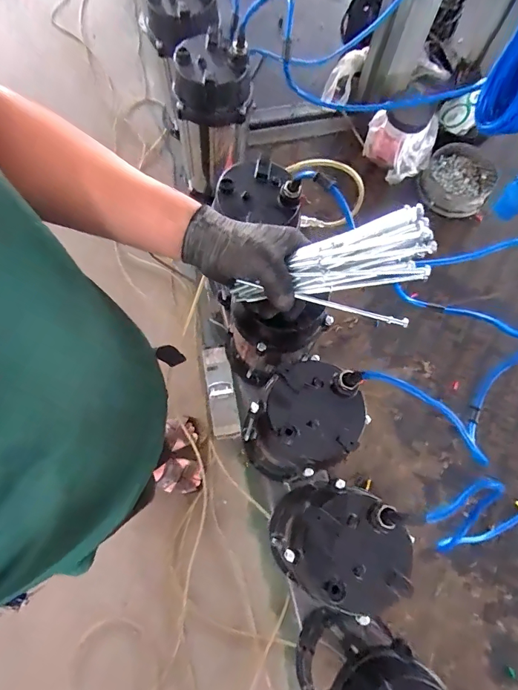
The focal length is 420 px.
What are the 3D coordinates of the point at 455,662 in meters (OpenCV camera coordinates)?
(0.285, 0.460, 0.608)

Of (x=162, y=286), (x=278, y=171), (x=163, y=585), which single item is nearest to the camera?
(x=278, y=171)

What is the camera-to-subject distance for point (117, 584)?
135.0 centimetres

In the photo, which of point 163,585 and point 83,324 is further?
point 163,585

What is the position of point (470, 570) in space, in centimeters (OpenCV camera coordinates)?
(32.6, 34.9, 64.8)

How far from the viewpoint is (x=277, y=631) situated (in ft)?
4.15

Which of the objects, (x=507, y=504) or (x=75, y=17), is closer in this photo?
(x=507, y=504)

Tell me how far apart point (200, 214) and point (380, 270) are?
19.0 cm

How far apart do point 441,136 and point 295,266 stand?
64.8 centimetres

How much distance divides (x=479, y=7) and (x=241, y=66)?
0.79m

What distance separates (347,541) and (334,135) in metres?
0.81

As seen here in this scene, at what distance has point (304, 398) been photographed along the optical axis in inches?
18.15

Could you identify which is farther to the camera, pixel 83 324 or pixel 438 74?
pixel 438 74

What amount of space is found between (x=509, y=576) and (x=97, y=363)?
68.9cm

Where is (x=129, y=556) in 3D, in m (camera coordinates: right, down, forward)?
(-0.424, 0.693, 1.372)

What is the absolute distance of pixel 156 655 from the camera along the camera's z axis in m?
1.28

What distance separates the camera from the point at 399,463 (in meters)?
0.70

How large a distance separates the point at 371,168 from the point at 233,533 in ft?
3.65

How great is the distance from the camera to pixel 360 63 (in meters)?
0.88

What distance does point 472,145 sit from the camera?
0.84 metres

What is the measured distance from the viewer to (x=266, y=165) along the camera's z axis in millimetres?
545

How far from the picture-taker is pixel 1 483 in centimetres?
28.0

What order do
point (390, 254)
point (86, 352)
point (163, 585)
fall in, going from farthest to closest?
point (163, 585) → point (390, 254) → point (86, 352)
